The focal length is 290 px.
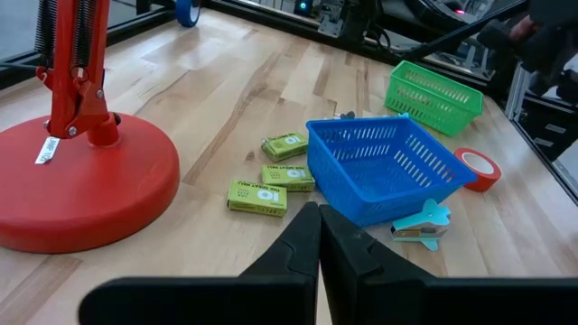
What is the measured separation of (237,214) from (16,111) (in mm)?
282

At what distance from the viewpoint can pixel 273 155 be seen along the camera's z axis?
0.36 meters

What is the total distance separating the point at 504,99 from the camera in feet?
2.44

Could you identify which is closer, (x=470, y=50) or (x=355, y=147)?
(x=355, y=147)

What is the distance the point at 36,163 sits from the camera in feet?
0.82

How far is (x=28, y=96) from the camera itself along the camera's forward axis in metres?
0.35

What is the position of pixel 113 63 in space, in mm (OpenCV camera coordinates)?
(-270, -156, 439)

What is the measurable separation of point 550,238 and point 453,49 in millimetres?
581

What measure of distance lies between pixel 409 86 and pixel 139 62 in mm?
454

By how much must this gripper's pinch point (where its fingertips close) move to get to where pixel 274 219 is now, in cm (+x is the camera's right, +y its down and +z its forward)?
(-2.8, 3.6, 19.4)

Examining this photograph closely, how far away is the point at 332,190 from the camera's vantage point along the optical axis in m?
0.31

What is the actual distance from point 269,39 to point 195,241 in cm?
55.7

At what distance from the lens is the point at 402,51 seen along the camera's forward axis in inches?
30.03

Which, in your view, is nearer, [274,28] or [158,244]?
[158,244]

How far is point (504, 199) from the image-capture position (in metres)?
0.42

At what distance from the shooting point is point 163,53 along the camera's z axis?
0.50 m

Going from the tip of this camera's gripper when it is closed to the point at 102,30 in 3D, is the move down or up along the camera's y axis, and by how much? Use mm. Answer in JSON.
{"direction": "up", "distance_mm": 121}

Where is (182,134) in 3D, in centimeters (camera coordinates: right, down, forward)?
(-13.5, -3.9, 36.3)

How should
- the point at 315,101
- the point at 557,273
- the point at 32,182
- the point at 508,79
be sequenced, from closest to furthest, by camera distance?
the point at 32,182 → the point at 557,273 → the point at 315,101 → the point at 508,79

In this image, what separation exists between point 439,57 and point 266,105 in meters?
0.64

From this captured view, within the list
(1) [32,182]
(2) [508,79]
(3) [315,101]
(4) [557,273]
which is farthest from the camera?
(2) [508,79]

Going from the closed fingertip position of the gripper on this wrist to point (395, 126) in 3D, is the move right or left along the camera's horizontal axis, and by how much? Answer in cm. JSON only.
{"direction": "right", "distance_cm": 12.5}

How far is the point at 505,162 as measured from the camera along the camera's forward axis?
0.51 meters

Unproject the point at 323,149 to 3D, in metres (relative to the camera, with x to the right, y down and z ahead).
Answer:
(0.034, -0.018, 0.309)

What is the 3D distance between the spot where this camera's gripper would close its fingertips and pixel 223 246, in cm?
18.6

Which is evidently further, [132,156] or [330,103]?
[330,103]

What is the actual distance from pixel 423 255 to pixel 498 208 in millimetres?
177
